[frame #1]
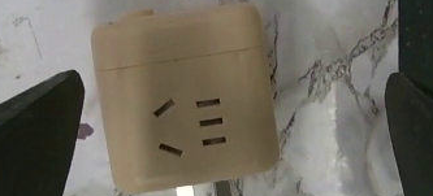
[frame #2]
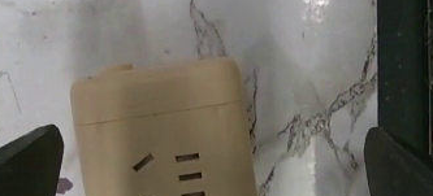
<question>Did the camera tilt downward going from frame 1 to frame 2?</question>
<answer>no</answer>
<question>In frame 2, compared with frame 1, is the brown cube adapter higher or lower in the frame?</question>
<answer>lower</answer>
